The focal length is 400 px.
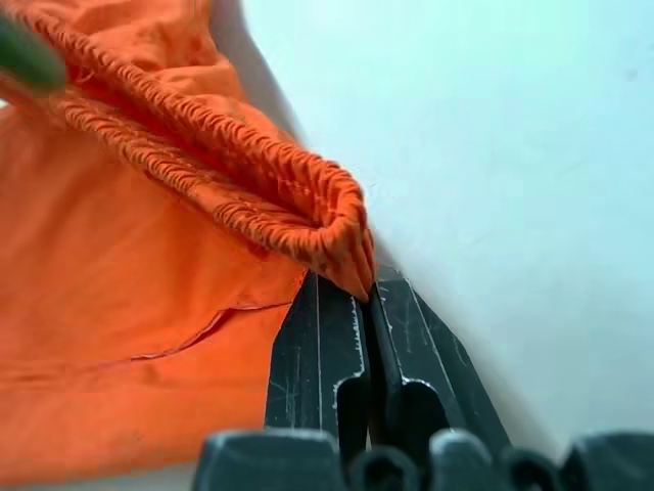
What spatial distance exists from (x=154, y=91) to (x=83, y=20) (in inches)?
4.49

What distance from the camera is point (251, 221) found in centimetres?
7.5

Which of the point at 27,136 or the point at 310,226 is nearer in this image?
the point at 310,226

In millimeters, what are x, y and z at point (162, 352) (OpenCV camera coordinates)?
(-60, 41, 152)

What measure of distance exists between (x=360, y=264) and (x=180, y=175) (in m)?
0.04

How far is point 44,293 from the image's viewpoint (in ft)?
0.58

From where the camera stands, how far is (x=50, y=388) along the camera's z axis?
0.16 meters

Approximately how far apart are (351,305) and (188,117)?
56mm

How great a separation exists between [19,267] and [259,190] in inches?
6.10

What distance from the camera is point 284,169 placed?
79 millimetres

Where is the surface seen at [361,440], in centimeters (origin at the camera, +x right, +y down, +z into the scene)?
(0.6, 3.0, 6.2)

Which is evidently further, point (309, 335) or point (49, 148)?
point (49, 148)

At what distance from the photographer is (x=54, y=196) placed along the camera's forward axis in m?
0.18

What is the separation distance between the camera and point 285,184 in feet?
0.26

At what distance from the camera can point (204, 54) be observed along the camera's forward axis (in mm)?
174

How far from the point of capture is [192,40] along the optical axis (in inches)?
6.83

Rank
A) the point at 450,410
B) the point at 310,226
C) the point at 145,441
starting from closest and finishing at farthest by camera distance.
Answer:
1. the point at 450,410
2. the point at 310,226
3. the point at 145,441

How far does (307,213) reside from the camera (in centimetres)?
7.8

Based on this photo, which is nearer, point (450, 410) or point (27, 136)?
point (450, 410)

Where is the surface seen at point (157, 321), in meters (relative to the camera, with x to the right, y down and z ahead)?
(-0.064, 0.030, 0.158)

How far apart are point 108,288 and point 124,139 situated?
0.10 meters

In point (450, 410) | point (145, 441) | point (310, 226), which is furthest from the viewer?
point (145, 441)
